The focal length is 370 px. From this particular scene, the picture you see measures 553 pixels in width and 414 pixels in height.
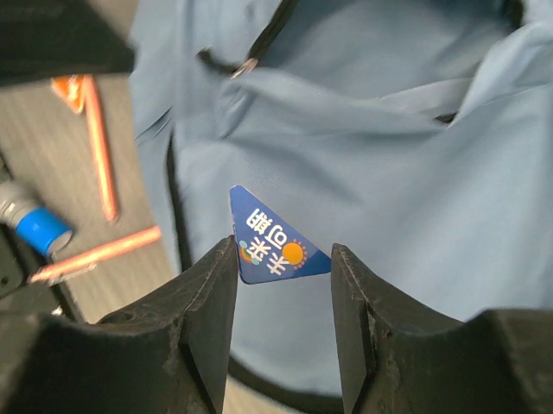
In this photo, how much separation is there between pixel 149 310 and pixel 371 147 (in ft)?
0.64

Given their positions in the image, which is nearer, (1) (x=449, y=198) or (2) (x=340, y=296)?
(2) (x=340, y=296)

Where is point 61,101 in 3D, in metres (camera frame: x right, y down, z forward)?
(-0.199, -0.098, 0.352)

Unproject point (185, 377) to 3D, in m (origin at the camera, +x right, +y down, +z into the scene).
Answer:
(-0.017, 0.031, 0.068)

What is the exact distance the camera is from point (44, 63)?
0.443 feet

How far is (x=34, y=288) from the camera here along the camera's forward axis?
0.33 meters

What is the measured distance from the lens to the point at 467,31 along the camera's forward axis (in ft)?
0.84

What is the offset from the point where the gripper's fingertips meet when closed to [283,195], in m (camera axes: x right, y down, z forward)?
(0.002, -0.025, 0.085)

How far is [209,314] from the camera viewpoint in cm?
8.8

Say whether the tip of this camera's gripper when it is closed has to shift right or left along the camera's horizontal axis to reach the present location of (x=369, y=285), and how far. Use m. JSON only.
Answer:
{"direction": "right", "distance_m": 0.021}

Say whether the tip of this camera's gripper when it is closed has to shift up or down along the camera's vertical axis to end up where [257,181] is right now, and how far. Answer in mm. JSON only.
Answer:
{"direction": "up", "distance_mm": 33}

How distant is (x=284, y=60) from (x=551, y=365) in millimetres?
271

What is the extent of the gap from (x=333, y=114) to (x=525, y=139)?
4.90 inches

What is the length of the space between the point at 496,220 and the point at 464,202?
0.068ft

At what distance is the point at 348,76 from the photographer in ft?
0.87

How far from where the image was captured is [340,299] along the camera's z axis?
0.10 meters

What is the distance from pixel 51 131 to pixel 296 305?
0.28 m

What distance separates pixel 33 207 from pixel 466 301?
33.3cm

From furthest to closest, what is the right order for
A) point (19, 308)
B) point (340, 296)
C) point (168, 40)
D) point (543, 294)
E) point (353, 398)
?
point (19, 308)
point (168, 40)
point (543, 294)
point (340, 296)
point (353, 398)

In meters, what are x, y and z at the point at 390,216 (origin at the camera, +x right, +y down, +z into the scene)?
(0.071, 0.006, 0.229)

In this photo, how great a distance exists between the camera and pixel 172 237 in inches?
9.27

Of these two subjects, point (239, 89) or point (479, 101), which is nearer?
point (479, 101)

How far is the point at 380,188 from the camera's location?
0.775 ft

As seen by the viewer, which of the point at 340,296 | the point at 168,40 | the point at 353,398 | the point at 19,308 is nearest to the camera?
the point at 353,398

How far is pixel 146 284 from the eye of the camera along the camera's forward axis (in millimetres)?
326

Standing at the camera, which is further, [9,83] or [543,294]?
[543,294]

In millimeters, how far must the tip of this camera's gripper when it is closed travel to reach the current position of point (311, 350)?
83
